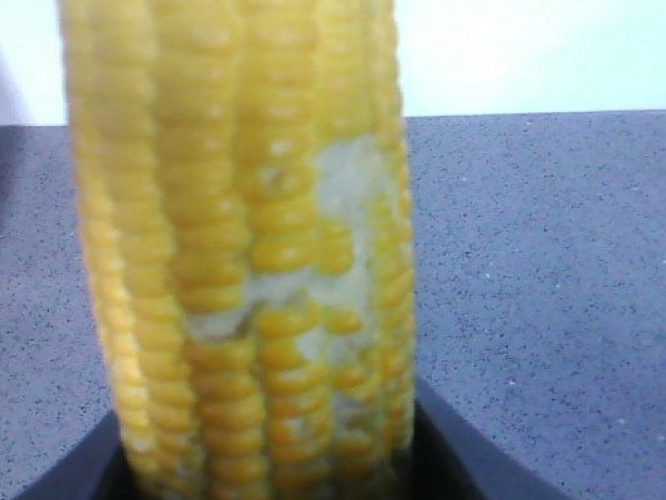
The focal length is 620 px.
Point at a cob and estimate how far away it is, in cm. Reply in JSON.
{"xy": [236, 122], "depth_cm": 7.6}
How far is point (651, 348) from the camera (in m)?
0.405
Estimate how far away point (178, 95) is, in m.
0.075
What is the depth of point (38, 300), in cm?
49.4
